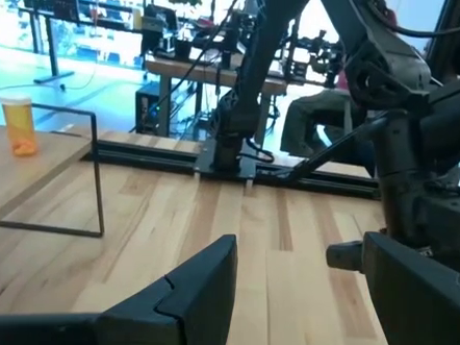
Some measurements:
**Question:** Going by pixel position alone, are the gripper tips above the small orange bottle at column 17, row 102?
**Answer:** no

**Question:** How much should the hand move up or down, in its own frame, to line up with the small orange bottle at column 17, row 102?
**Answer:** 0.024m up

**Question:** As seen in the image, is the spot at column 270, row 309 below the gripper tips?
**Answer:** yes

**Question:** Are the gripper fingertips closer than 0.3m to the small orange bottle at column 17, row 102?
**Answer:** no

